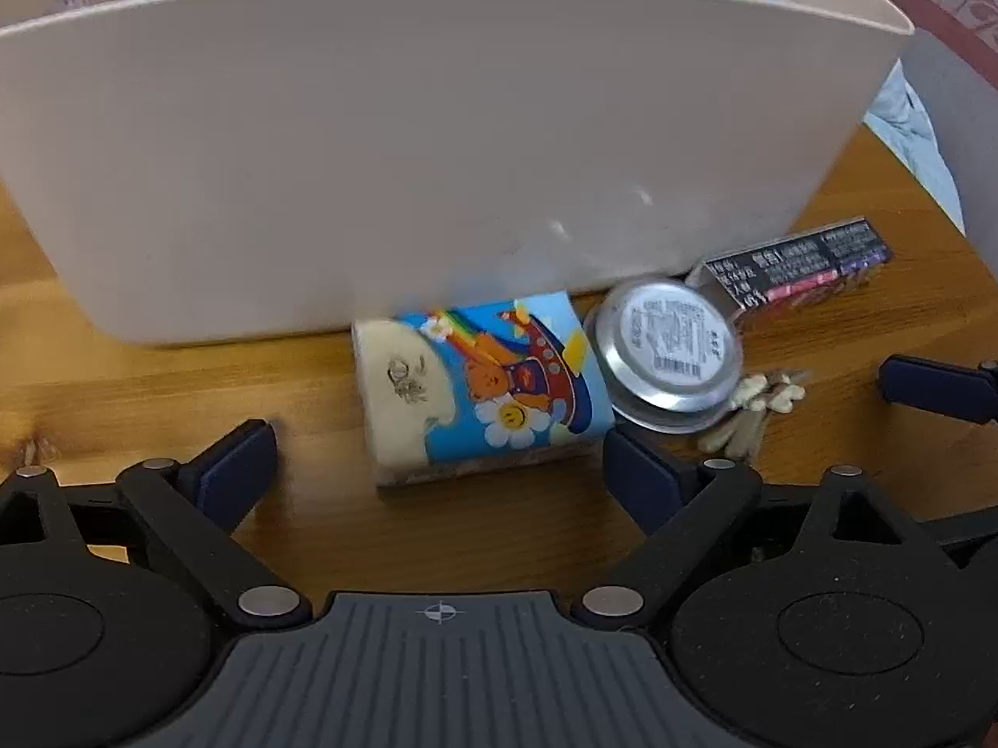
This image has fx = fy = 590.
Need depth of the round silver tin from the camera. Report lengths in metres.
=> 0.165 metres
Need depth of the beige bin from the camera. Report lengths in metres.
=> 0.114 metres
Need depth of the long printed box from the camera. Report lengths in metres.
=> 0.188 metres
Need depth of the pale hair clip from the camera. Report lengths in metres.
=> 0.160 metres
Need depth of the cartoon tissue pack from the camera. Report lengths in metres.
=> 0.150 metres
How about the cartoon tissue pack, does it exceed 0.03 metres across? (yes/no)
=> Yes
